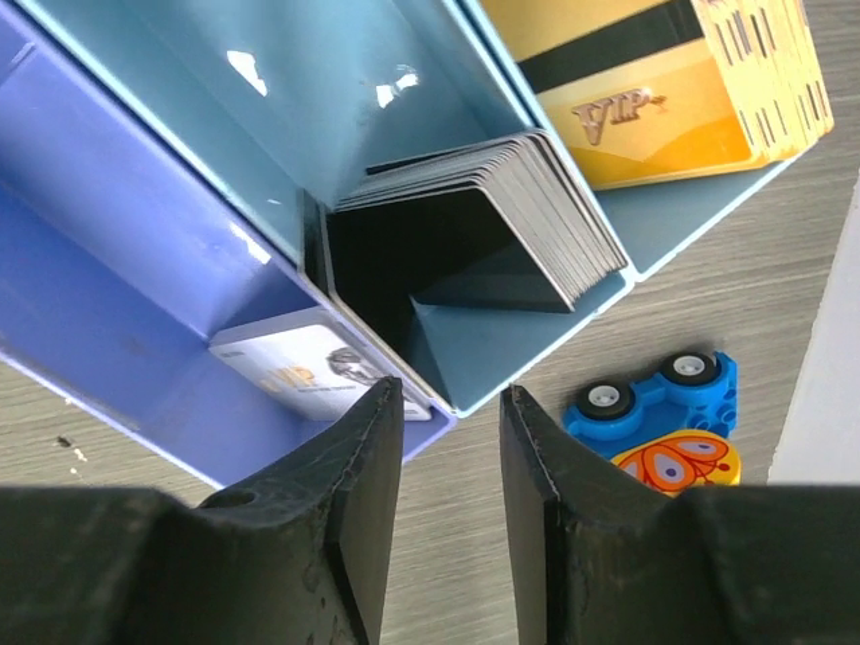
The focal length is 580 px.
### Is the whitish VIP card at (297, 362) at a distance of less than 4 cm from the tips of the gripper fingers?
no

